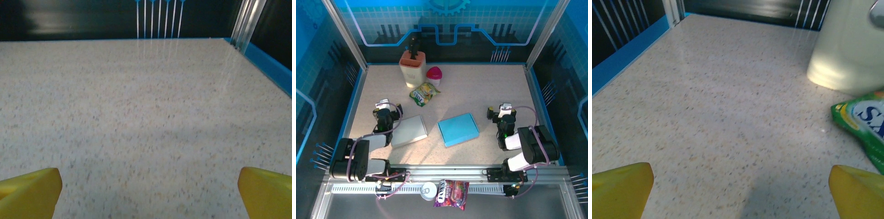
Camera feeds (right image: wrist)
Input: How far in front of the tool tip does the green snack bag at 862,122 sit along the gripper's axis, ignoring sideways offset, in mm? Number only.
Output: 114
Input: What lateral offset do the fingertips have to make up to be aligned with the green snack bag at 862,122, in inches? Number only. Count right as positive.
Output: 5.7
